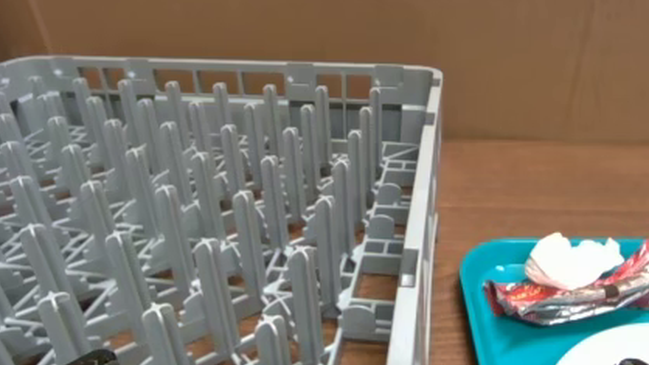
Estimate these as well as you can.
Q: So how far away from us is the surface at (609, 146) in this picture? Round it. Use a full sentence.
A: The surface at (609, 146) is at a depth of 57 cm.
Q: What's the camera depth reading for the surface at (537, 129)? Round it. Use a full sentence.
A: The range from the camera to the surface at (537, 129) is 59 cm.
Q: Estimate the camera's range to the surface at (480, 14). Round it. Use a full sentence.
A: In camera coordinates, the surface at (480, 14) has a depth of 54 cm.
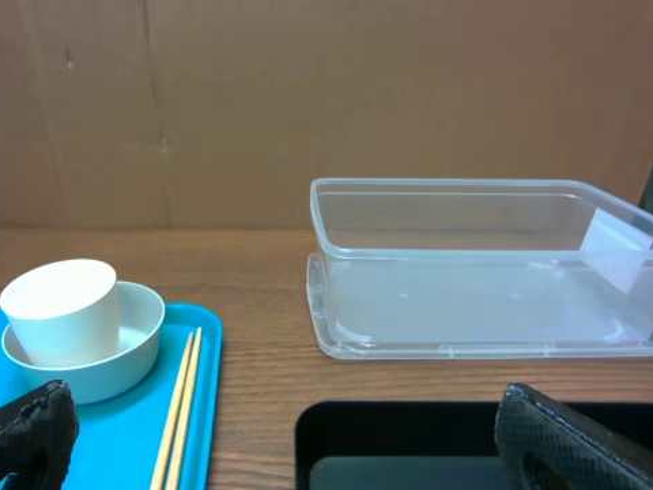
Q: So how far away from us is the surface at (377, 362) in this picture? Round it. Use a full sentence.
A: The surface at (377, 362) is at a depth of 39 cm.
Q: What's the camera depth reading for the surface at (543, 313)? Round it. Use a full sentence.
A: The range from the camera to the surface at (543, 313) is 40 cm.
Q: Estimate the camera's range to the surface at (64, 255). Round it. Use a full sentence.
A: In camera coordinates, the surface at (64, 255) has a depth of 54 cm.
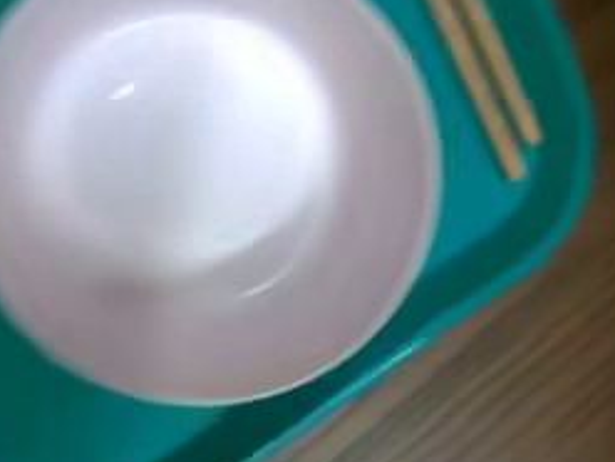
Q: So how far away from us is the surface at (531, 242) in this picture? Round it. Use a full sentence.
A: The surface at (531, 242) is at a depth of 28 cm.
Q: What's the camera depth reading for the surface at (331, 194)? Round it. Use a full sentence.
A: The range from the camera to the surface at (331, 194) is 26 cm.
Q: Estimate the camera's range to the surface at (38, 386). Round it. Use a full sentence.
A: In camera coordinates, the surface at (38, 386) has a depth of 26 cm.
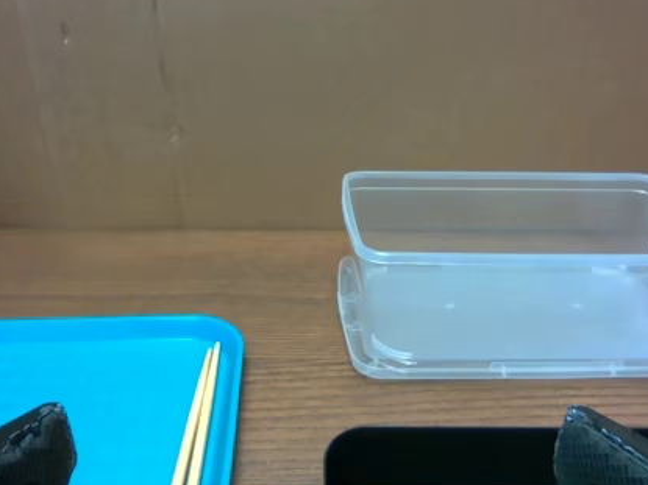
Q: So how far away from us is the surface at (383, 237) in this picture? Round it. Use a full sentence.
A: The surface at (383, 237) is at a depth of 52 cm.
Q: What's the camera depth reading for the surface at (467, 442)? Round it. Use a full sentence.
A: The range from the camera to the surface at (467, 442) is 28 cm.
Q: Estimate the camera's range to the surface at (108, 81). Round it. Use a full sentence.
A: In camera coordinates, the surface at (108, 81) has a depth of 56 cm.
